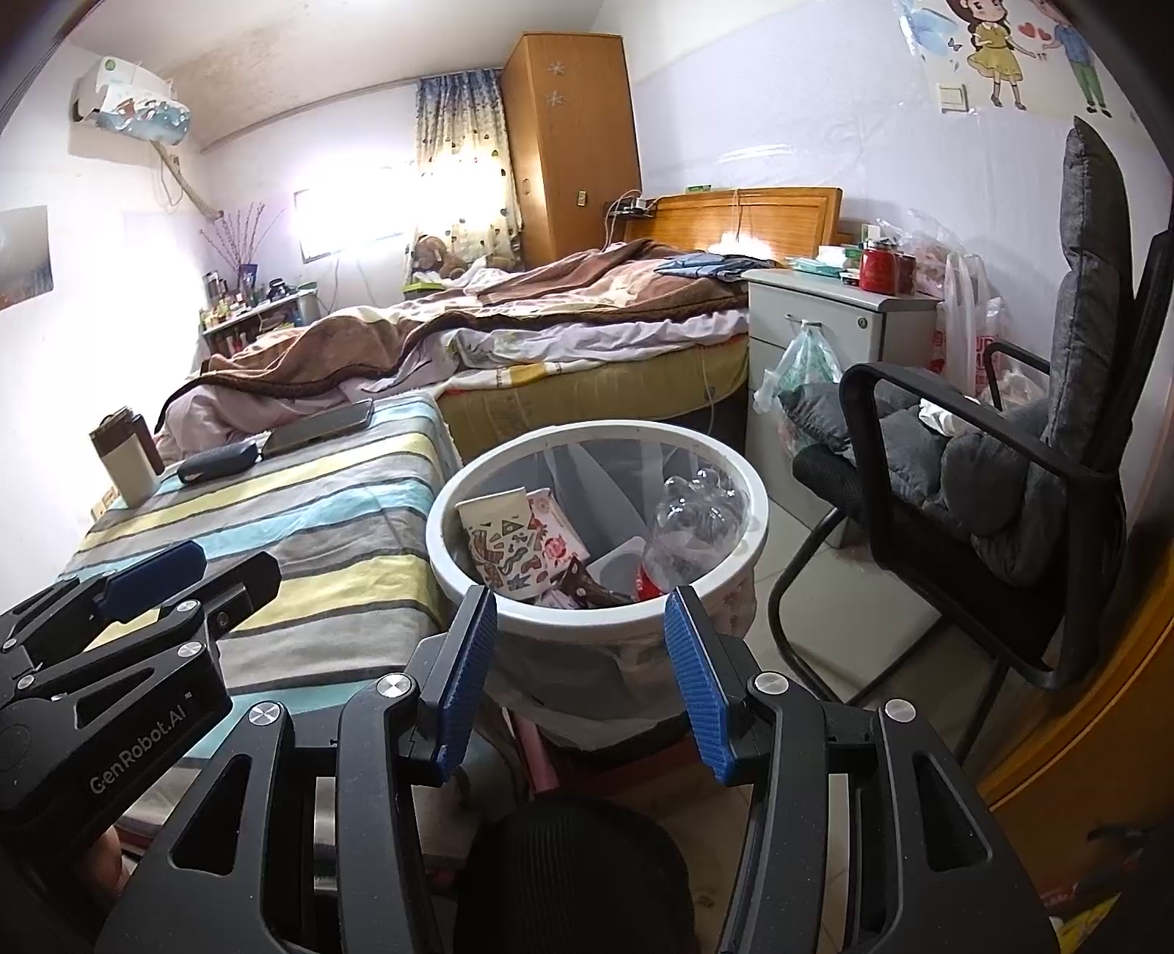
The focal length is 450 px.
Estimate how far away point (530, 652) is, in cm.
25.1
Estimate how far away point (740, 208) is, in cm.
132.0
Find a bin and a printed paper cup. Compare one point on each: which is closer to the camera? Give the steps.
Bin: pixel (599, 529), depth: about 44.0 cm
Printed paper cup: pixel (514, 544), depth: about 31.2 cm
Comparison: 31.2 < 44.0
Answer: printed paper cup
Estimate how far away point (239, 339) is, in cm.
214.4
